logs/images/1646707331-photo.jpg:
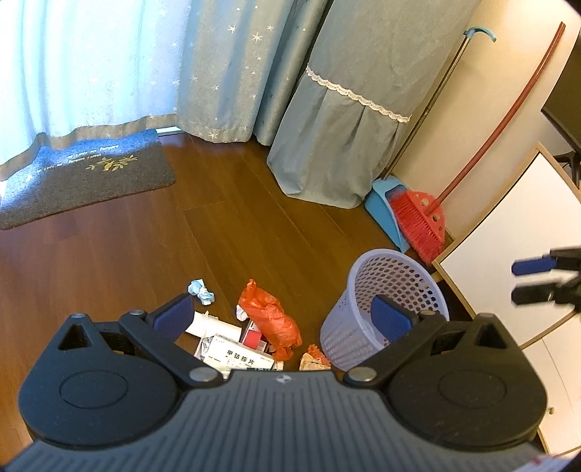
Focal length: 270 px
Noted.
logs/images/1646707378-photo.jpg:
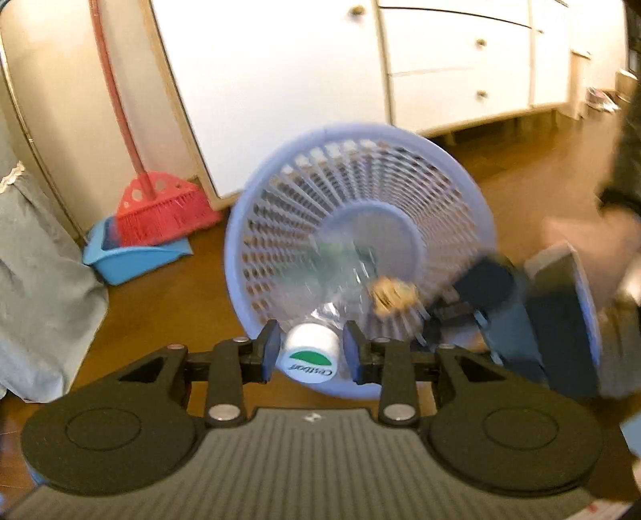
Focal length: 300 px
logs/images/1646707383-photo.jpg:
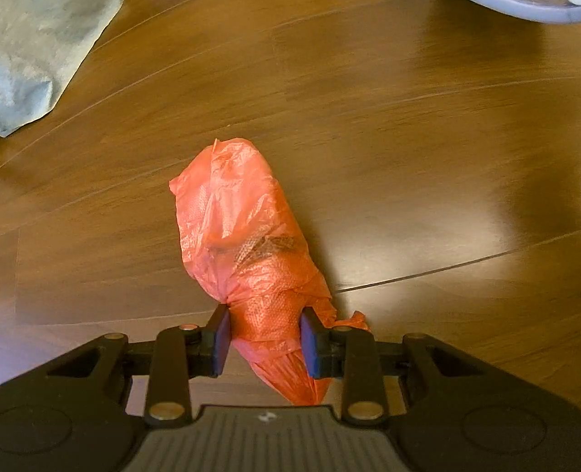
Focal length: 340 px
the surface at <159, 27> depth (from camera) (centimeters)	36.6
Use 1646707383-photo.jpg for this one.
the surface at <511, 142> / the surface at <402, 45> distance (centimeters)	12.5
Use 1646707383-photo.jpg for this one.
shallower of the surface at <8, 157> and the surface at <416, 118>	surface at <416, 118>
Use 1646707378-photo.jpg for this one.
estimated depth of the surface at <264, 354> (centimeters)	10.7
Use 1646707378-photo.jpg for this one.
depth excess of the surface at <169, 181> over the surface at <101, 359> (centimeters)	15.4
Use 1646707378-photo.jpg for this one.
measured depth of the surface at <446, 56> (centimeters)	46.9
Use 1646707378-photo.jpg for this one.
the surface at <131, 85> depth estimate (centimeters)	48.4
